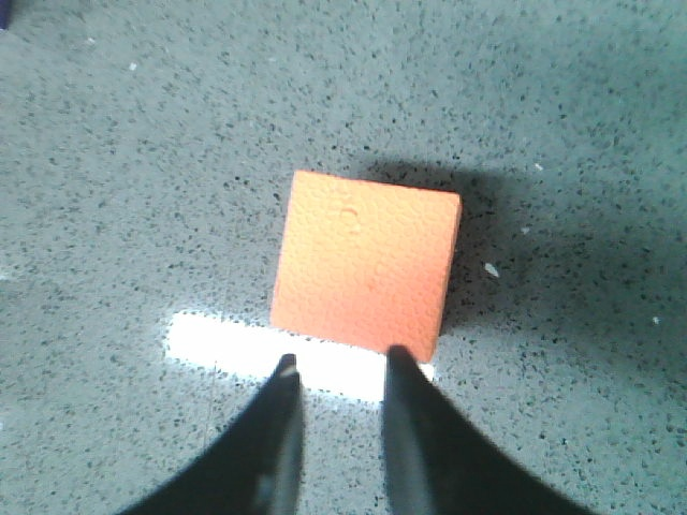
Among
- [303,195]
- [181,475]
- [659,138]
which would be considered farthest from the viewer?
[659,138]

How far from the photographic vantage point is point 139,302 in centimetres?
27.3

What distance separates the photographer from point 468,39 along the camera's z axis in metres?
0.239

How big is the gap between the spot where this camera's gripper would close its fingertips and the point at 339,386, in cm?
13.8

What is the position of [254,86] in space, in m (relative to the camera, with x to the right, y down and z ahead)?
(-0.042, -0.078, 0.261)

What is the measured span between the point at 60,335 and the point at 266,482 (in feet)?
0.837

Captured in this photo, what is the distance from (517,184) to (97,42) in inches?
8.88

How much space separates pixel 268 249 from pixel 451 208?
4.27 inches

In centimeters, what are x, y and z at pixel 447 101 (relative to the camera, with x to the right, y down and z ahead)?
(4.9, -6.5, 24.1)

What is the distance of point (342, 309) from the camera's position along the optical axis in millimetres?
187

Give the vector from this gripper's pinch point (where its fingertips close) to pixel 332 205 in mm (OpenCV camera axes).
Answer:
(-6, -46, 72)

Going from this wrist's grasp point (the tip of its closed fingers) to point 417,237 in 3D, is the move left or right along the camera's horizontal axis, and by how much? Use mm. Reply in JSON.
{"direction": "right", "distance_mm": 24}

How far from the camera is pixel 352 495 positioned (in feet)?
0.814

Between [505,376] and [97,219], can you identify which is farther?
[97,219]

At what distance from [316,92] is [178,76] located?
7.3 centimetres

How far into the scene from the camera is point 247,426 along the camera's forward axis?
3.20 inches

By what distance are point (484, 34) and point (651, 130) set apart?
3.19 inches

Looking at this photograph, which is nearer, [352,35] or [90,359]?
[352,35]

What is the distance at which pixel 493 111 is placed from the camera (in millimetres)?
236

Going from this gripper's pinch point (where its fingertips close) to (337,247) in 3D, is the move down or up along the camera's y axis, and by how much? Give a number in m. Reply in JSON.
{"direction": "up", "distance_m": 0.031}

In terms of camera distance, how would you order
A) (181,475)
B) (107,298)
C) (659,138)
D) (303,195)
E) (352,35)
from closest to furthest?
(181,475) < (303,195) < (659,138) < (352,35) < (107,298)

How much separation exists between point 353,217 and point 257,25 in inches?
5.17

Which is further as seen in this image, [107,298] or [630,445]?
[107,298]

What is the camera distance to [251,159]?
0.856 ft

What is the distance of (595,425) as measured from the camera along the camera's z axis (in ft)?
0.741

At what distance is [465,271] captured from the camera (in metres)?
0.238

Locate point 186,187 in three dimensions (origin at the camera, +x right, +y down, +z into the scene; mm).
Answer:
(-78, -29, 268)
